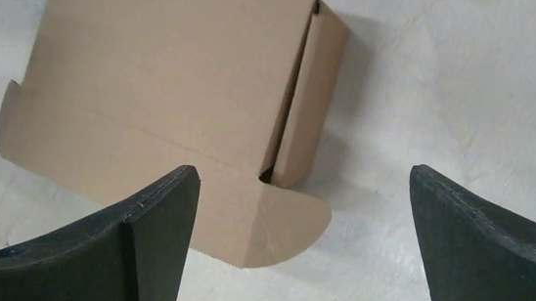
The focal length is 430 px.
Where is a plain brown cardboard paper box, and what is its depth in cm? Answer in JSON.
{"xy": [185, 59], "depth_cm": 22.7}
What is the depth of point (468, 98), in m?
0.227
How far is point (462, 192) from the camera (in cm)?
11.4
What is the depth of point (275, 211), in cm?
20.9
